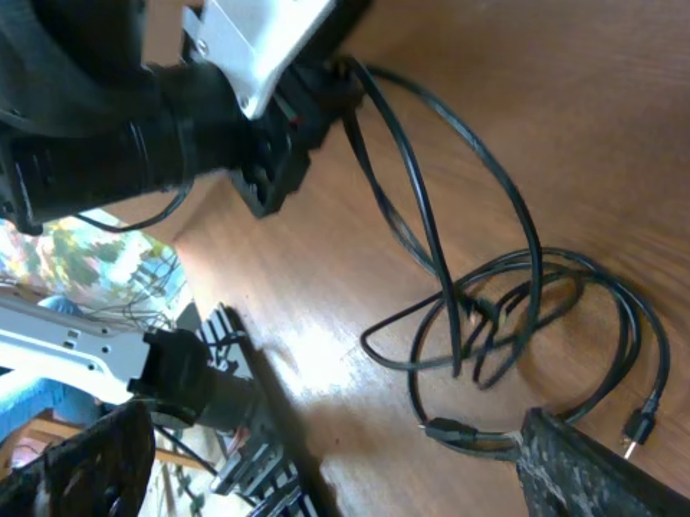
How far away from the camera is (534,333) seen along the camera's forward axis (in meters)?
0.383

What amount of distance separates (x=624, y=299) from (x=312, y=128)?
0.893 ft

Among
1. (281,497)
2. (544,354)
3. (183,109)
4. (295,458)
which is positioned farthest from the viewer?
(295,458)

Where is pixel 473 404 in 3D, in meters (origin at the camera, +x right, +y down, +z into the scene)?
(0.107, 0.121, 0.389)

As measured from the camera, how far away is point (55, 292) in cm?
245.0

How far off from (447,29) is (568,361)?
1.733 feet

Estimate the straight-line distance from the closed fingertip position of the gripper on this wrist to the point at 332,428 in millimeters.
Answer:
402

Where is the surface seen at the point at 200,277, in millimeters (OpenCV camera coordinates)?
(-255, 34, 820)

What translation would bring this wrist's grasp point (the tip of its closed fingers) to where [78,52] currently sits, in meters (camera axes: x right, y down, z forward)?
(-0.077, -0.095, 0.039)

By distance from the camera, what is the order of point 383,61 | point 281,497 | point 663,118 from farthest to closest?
1. point 383,61
2. point 281,497
3. point 663,118

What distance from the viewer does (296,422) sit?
0.508 m

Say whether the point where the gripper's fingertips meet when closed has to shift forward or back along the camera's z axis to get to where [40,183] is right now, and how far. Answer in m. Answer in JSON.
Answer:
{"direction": "forward", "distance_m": 0.080}

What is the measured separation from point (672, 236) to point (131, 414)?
0.392 meters

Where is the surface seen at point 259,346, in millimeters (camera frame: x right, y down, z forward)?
(-113, 117, 615)

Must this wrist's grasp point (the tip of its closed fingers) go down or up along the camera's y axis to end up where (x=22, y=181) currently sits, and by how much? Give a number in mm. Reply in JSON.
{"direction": "up", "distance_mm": 63}

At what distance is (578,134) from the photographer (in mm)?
448

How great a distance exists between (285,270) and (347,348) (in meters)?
0.190

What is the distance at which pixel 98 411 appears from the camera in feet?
5.312

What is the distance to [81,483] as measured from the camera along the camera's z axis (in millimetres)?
68

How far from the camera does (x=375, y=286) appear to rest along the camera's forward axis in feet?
1.733

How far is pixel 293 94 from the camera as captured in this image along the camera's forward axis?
0.228m

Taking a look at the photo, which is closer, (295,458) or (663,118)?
(663,118)

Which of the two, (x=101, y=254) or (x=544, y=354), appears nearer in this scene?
(x=544, y=354)

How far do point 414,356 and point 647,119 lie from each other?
0.296m

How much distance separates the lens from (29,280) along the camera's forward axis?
7.799 feet
